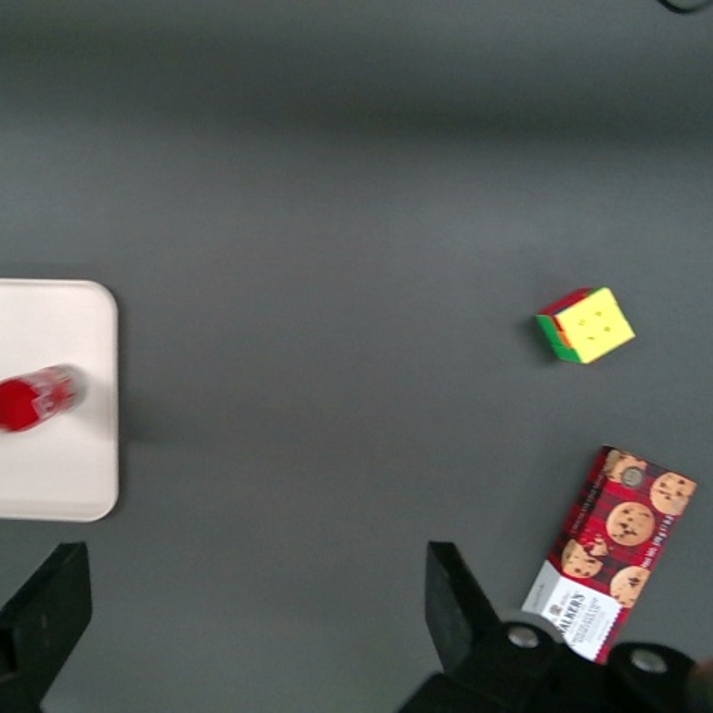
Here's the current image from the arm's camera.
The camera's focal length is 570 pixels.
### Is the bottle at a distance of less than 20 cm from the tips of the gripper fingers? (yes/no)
no

